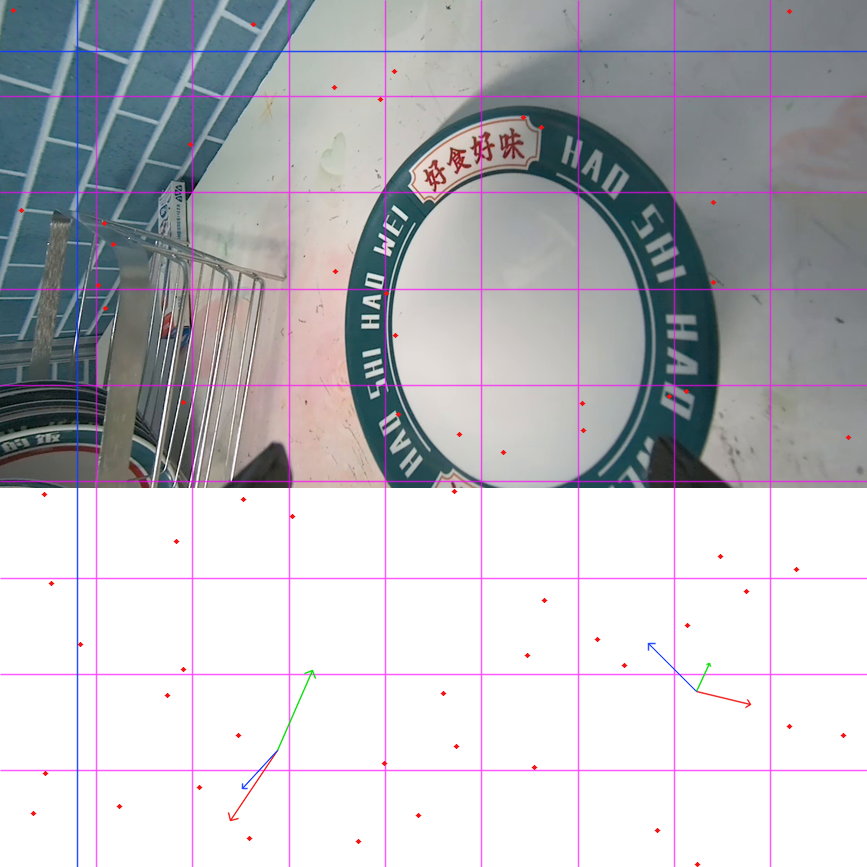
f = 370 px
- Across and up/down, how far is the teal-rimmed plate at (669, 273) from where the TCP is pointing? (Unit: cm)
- right by 6.8 centimeters and up by 2.6 centimeters
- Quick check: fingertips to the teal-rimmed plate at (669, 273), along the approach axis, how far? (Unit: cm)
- about 4.3 centimeters
